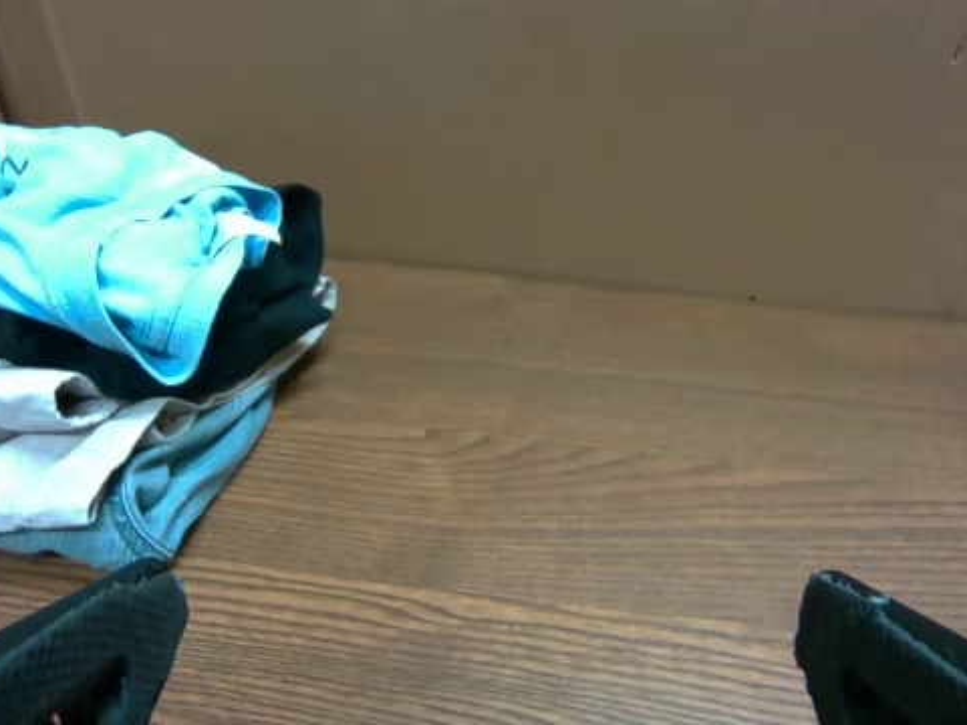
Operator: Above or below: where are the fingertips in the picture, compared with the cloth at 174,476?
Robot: below
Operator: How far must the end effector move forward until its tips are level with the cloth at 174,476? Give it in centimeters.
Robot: 19.0 centimeters
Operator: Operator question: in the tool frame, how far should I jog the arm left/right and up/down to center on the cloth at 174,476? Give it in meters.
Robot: 0.154 meters left and 0.117 meters down
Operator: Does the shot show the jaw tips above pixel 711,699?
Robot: yes
